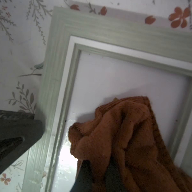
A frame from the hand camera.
What's the depth of the brown cloth at (x=120, y=133) in this frame?

Approx. 86 millimetres.

What's the depth of pixel (x=90, y=97) in this frame?

Approx. 109 millimetres.

What's the depth of pixel (x=65, y=48) in this frame?

Approx. 93 millimetres.

